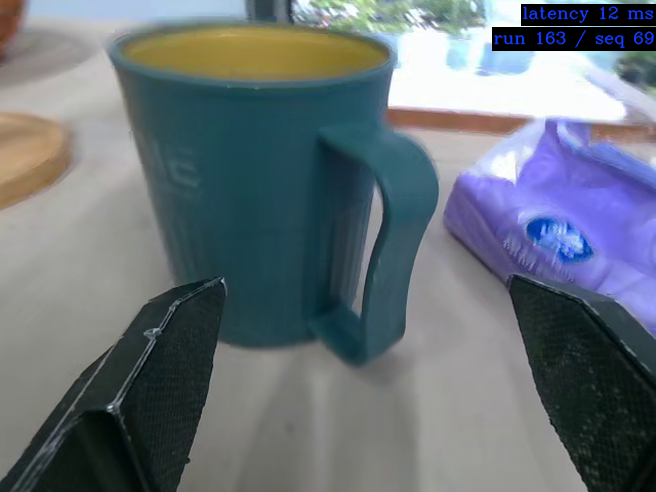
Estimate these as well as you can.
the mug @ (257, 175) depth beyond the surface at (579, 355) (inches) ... 1.2
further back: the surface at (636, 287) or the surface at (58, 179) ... surface at (58, 179)
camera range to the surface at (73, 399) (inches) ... 2.3
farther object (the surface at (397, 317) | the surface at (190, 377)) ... surface at (397, 317)
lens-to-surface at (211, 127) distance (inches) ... 3.8
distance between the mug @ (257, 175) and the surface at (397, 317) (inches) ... 2.4
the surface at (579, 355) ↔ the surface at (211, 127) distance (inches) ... 3.6
